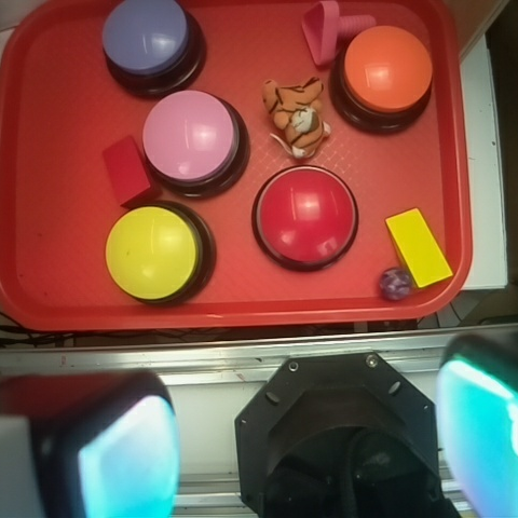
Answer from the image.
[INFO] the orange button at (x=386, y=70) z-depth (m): 0.273
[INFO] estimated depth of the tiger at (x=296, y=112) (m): 0.275
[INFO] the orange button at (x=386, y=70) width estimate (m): 0.071
